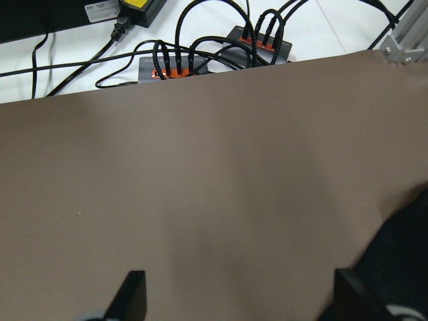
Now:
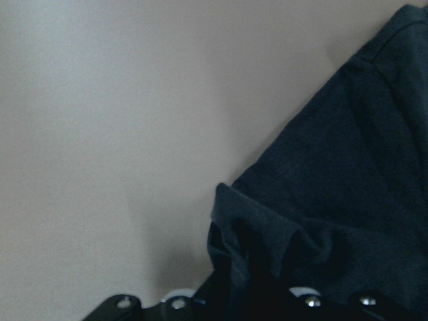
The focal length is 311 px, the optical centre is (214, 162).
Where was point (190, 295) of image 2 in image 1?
on the gripper
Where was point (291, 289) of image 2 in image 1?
on the gripper
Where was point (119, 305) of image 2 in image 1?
on the gripper
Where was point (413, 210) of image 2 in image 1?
out of view
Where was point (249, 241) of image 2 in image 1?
out of view
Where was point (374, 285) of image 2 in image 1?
out of view
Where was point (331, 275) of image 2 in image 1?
out of view
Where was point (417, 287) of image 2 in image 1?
out of view
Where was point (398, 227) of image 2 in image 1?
out of view
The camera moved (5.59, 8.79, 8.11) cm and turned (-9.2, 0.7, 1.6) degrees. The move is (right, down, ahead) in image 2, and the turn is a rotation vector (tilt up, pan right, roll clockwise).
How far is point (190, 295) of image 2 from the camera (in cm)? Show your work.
Same point in image 1: it moves with the camera, so can't triangulate
Depth by eye ≈ 10.4 cm
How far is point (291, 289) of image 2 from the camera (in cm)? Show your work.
Same point in image 1: it moves with the camera, so can't triangulate
Depth by eye ≈ 11.0 cm
